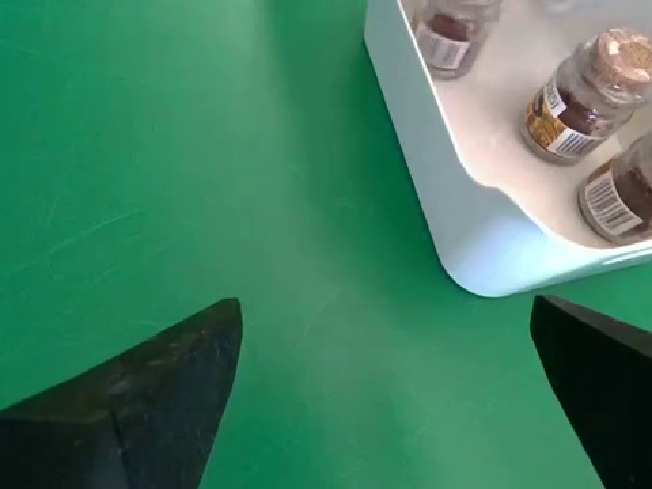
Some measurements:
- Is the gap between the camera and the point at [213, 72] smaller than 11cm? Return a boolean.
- false
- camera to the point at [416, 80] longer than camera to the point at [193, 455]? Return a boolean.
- true
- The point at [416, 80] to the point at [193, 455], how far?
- approximately 15.7cm
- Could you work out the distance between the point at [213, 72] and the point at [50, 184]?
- approximately 9.6cm
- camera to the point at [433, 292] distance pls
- approximately 20.1cm
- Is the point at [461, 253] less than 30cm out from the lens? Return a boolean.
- true
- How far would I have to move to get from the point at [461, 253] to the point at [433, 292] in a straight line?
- approximately 2.6cm
